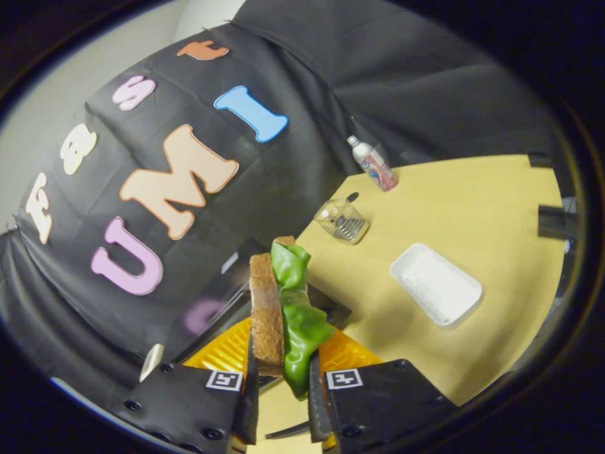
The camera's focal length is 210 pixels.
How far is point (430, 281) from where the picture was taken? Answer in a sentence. It's 26.2 centimetres away.
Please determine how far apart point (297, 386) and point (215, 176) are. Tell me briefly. Around 69.8 centimetres.
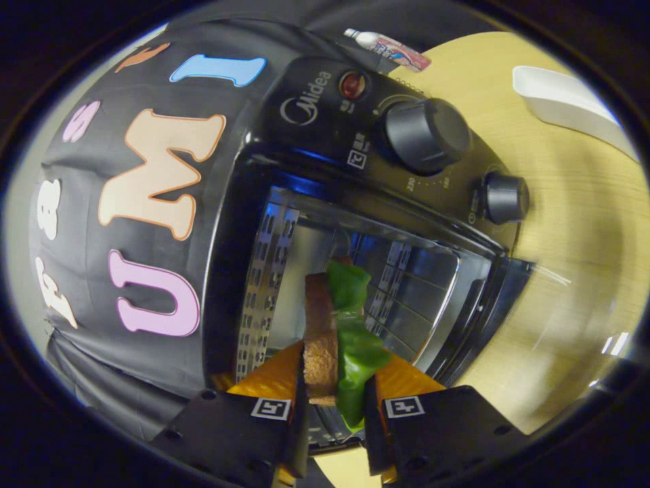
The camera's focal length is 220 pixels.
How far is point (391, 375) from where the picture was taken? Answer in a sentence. It's 8.1 centimetres away.
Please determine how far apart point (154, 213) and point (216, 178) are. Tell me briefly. Around 18.9 centimetres.
